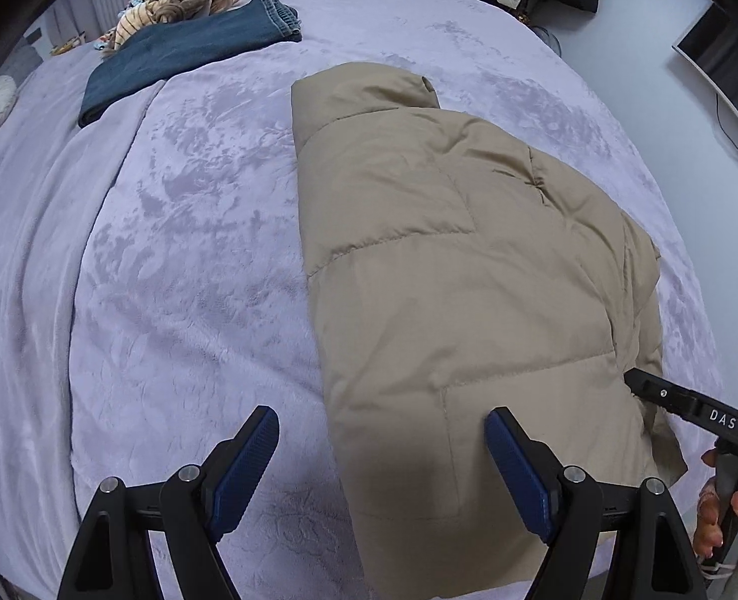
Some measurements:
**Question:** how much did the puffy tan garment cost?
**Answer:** can't tell from a photo

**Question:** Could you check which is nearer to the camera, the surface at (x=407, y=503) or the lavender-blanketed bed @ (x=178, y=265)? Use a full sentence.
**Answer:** Comparing the surface at (x=407, y=503) with the lavender-blanketed bed @ (x=178, y=265), the nearer to the camera is the surface at (x=407, y=503).

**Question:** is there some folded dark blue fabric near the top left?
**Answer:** yes, there's a folded dark blue piece of fabric up there.

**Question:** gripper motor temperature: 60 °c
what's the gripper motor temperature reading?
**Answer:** 60 °c

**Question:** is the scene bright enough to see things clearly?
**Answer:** yes, it's evenly lit and clear

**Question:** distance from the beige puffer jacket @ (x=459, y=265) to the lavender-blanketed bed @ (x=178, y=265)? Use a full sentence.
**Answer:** The actual distance between the beige puffer jacket @ (x=459, y=265) and the lavender-blanketed bed @ (x=178, y=265) is close to 237 mm.

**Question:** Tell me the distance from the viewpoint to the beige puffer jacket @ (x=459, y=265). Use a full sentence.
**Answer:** Judging by eye, the beige puffer jacket @ (x=459, y=265) is 144 mm from the camera.

